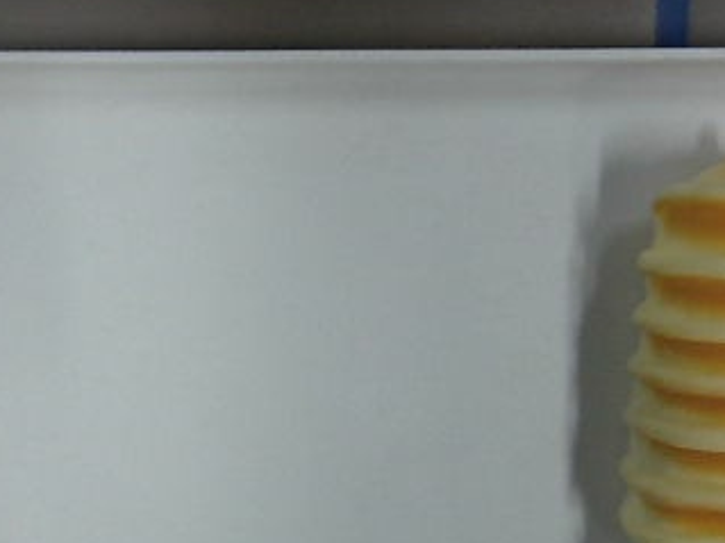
Estimate the camera's range to point 353,157. I need it in centimeters. A rough figure will do. Answer in JSON.
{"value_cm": 32}
Compute the depth of point 114,110 in camera coordinates. I need it in centimeters. A rough figure will do. Answer in JSON.
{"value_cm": 32}
What's the 3D distance point 353,157 to point 114,110? I need it in centimeters. A rough figure will do. Answer in JSON.
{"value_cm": 7}
Let me know the depth of point 148,364. I need it in centimeters. A rough figure will do. Answer in JSON.
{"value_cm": 34}
Give me the range from the camera to point 287,98. I need it in centimeters. A rough figure will do. Answer in JSON.
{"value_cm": 32}
Please tell me the depth of point 35,362 as seen from the camera. I need it in centimeters. A rough figure will do. Answer in JSON.
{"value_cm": 34}
